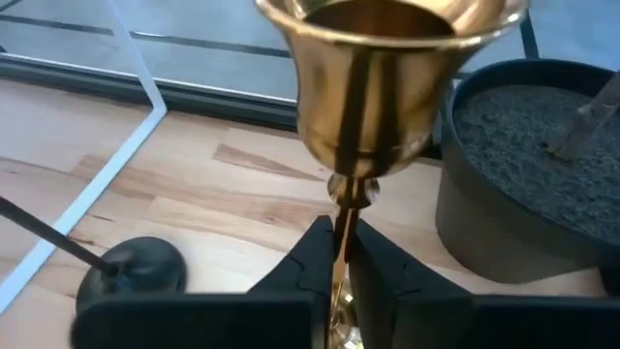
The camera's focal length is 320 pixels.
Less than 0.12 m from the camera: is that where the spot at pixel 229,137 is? no
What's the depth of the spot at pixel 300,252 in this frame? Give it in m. Maybe 0.076 m.
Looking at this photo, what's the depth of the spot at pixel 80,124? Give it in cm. 31.2 cm, roughly.
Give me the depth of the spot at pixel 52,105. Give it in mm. It's 334 mm away.
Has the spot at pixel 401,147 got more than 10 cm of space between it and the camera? no
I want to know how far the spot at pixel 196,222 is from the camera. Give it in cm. Its depth is about 23.8 cm.
